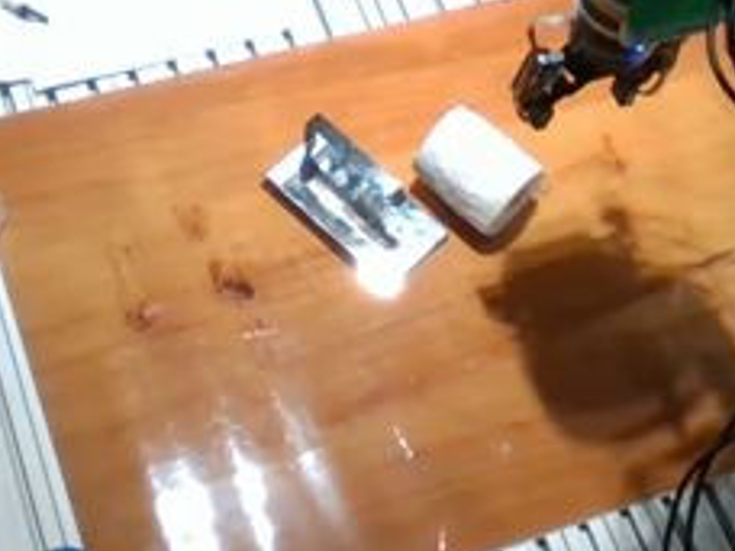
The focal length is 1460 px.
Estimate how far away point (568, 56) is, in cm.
124.6
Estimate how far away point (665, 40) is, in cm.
127.8
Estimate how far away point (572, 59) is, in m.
1.243
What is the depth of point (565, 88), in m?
1.270
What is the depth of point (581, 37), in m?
1.220
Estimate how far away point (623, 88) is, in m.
1.347
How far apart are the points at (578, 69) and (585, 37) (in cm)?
4.8
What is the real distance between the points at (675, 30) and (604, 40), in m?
0.098
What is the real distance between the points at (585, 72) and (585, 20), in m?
0.064
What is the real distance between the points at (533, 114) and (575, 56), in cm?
8.7
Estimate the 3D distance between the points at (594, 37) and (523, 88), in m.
0.095
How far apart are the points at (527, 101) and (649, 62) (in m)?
0.126
